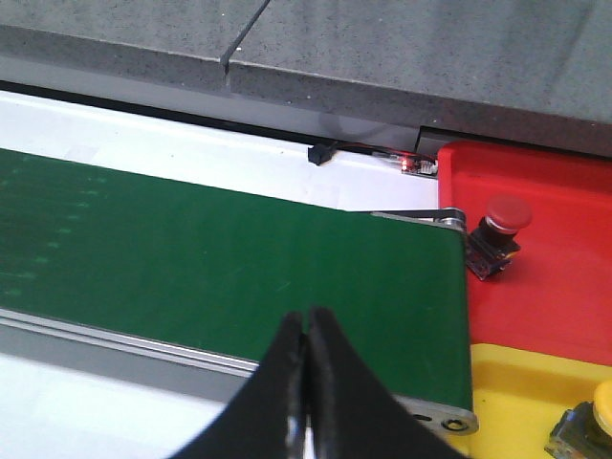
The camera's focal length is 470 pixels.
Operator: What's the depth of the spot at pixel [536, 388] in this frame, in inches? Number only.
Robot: 13.9
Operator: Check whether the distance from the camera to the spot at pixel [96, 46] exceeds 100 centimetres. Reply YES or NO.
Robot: NO.
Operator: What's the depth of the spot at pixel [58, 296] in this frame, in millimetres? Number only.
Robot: 321
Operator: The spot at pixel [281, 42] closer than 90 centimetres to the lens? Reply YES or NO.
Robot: YES.
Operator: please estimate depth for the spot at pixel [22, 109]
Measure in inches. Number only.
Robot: 23.0
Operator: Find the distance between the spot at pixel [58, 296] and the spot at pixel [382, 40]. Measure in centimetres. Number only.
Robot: 43.9
